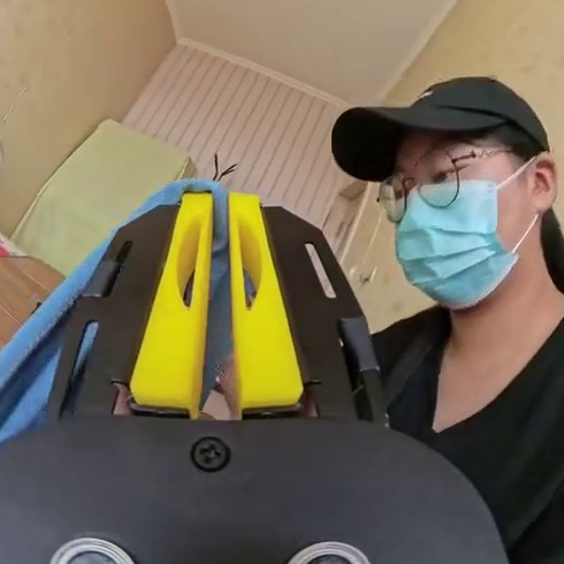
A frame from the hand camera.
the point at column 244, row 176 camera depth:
2.63 m
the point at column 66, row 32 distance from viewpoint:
1.28 m
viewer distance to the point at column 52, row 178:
1.92 m
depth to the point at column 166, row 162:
2.25 m
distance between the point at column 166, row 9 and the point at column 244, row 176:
1.68 m
